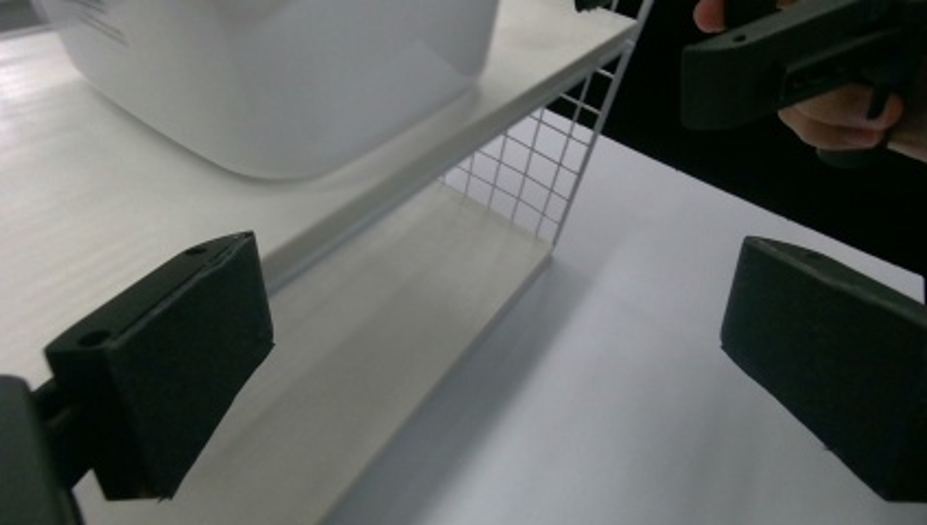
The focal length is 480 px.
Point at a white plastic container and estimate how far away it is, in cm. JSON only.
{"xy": [278, 82], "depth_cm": 10.9}
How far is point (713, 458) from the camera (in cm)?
30.9
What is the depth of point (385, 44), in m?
0.129
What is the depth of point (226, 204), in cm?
12.4
